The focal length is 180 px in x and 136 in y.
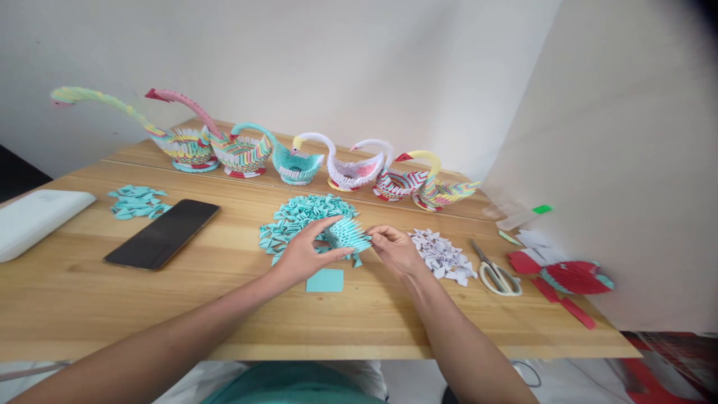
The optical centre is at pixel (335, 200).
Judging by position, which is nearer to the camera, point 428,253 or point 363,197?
point 428,253

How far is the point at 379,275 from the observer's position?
342mm

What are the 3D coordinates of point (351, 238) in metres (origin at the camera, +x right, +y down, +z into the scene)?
(0.024, 0.074, 0.259)

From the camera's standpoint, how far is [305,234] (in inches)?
9.98

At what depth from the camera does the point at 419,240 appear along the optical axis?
43.9 cm

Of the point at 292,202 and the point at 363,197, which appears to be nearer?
the point at 292,202

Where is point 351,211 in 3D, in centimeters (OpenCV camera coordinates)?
(3.9, 3.5, 43.5)

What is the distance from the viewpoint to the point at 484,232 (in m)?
0.54

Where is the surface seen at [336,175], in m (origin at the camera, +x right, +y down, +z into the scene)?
(0.003, -0.088, 0.451)

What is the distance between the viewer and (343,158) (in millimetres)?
665

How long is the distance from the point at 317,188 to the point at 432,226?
0.36 m

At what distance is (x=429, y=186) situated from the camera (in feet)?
1.60

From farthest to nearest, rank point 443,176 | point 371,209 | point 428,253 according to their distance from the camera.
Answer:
point 443,176, point 371,209, point 428,253

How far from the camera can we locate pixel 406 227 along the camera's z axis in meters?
0.47

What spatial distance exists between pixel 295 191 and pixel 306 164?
111 millimetres

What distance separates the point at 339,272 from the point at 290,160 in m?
0.39

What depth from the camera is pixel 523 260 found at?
0.47 metres

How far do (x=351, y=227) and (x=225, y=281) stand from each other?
22.8cm

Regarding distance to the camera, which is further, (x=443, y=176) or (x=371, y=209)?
(x=443, y=176)

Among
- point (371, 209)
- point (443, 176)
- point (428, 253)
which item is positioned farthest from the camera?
point (443, 176)

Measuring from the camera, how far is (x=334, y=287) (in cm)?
30.4

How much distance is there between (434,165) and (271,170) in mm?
448

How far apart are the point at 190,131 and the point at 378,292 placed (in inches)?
24.30
